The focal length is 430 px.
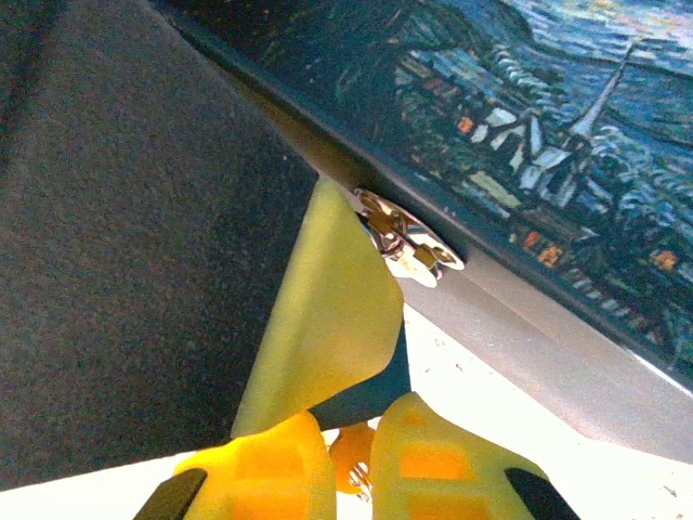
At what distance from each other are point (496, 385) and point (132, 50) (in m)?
0.159

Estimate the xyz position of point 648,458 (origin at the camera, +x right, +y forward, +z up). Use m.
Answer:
(0.110, 0.154, -0.071)

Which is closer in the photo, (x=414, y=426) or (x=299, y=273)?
(x=299, y=273)

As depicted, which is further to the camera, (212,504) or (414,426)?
(414,426)

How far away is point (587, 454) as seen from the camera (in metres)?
0.157

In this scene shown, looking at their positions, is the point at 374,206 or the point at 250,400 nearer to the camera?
the point at 250,400

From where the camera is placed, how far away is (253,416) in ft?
0.180

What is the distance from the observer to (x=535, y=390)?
0.487 feet

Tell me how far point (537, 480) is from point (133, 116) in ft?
0.226

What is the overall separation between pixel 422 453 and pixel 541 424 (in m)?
0.110

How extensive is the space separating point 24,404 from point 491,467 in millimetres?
60

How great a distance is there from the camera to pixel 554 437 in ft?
0.519

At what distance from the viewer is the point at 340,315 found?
63 millimetres

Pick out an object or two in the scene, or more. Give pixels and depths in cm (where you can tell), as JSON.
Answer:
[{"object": "yellow key", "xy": [330, 314], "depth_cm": 6.0}, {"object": "painted padlock", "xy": [407, 241]}]

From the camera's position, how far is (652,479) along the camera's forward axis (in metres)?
0.153

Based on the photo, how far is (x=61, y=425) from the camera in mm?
43

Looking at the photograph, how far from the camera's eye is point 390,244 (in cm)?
9.7

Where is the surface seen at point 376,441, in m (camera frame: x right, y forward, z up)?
(0.005, 0.072, -0.030)
